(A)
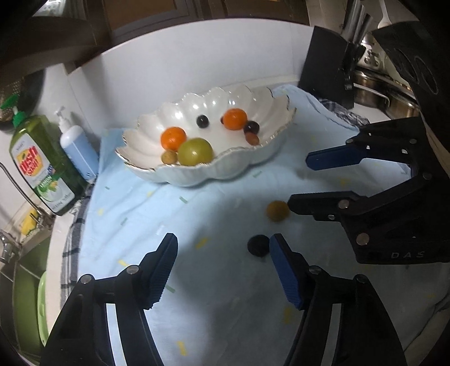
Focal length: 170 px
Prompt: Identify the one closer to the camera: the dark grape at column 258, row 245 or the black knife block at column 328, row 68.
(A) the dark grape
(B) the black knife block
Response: (A)

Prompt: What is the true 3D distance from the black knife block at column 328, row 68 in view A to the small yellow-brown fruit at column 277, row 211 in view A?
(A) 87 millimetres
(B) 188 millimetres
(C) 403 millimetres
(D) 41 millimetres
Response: (C)

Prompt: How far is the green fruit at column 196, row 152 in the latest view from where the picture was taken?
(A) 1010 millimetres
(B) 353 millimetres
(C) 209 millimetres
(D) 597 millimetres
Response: (C)

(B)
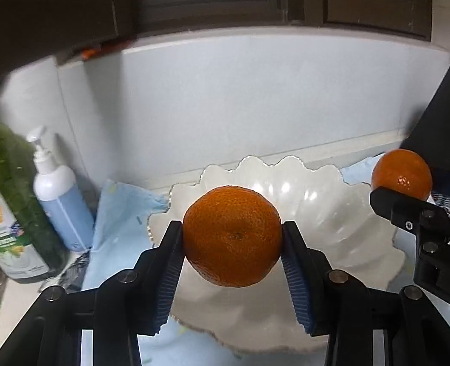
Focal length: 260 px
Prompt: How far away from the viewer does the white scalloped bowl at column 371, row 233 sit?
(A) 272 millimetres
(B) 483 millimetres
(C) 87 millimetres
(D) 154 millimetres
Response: (A)

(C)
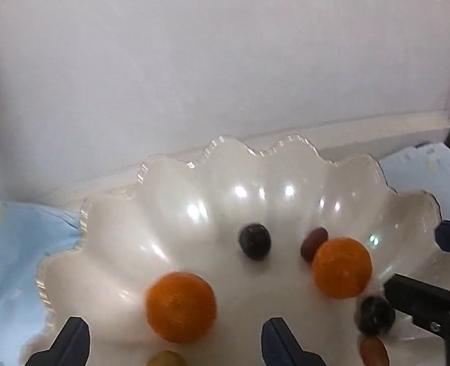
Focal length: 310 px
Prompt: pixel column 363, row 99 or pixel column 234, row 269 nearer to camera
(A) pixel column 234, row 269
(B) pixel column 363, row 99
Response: (A)

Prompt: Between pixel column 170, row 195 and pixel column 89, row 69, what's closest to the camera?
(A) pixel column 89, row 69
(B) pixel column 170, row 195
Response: (A)

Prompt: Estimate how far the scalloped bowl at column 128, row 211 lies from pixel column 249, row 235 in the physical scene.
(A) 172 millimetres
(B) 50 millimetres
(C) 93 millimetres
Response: (C)

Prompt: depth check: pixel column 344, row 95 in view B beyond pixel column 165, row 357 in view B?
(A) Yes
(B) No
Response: (A)

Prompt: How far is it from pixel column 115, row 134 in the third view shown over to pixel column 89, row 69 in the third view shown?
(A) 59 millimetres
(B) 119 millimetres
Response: (A)

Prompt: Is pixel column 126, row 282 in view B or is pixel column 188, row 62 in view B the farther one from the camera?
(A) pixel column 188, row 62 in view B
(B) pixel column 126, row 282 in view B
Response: (A)

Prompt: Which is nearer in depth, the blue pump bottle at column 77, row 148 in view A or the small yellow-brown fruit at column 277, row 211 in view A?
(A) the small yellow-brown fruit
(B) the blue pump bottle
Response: (A)

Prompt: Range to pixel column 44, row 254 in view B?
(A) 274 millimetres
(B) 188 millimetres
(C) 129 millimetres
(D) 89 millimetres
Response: (A)

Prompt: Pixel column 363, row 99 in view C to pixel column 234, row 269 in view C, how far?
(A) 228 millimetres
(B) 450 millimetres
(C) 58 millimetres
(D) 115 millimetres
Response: (A)

